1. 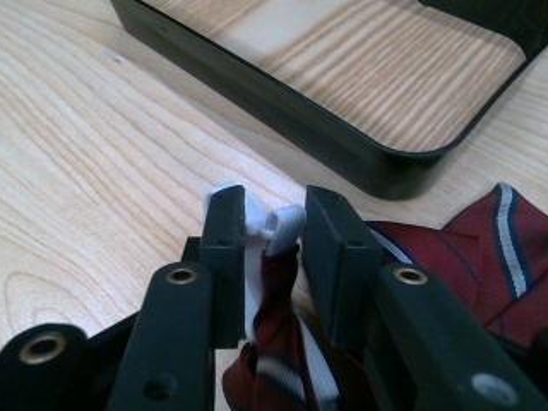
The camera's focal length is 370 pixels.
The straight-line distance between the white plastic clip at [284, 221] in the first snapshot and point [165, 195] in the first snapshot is 7 centimetres.
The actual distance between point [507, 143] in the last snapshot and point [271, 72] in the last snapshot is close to 10 centimetres.
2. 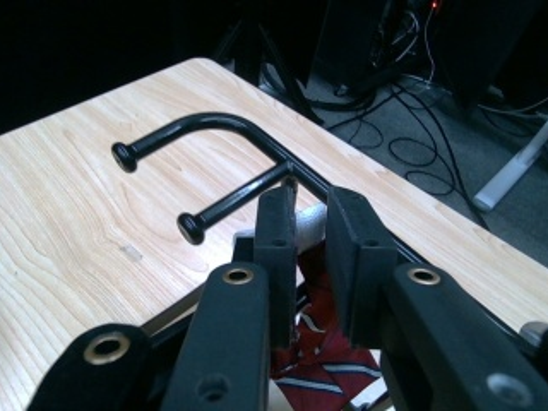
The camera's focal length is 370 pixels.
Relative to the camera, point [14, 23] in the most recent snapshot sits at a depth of 79 centimetres.
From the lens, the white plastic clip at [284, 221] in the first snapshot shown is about 10 centimetres away.
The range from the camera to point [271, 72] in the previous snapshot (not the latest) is 17 centimetres.
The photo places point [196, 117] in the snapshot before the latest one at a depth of 17 centimetres.
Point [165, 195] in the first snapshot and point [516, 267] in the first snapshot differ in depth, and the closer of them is point [516, 267] in the first snapshot.
